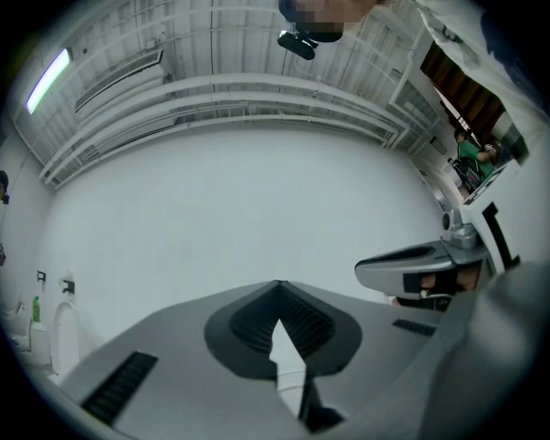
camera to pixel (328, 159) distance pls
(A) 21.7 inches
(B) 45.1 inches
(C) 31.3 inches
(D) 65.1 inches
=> (B) 45.1 inches
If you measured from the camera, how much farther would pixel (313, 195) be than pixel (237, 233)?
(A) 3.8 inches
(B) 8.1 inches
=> (B) 8.1 inches
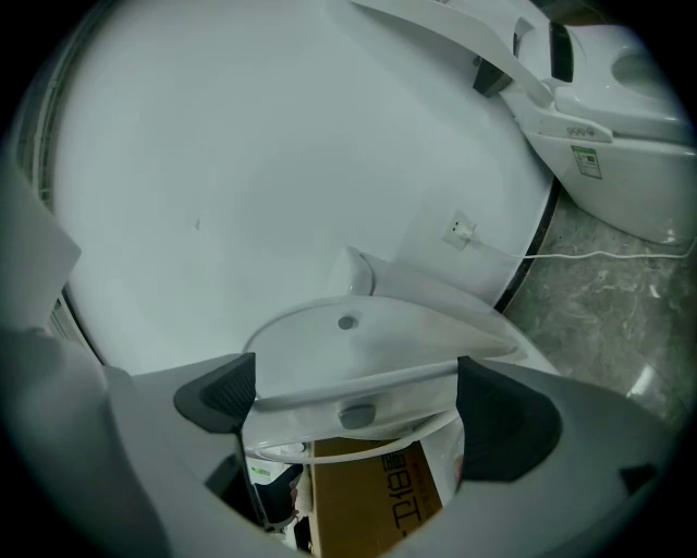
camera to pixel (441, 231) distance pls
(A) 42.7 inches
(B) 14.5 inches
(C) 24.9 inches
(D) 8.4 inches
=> (B) 14.5 inches
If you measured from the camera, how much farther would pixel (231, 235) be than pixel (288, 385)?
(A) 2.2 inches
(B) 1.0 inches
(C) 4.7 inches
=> (C) 4.7 inches
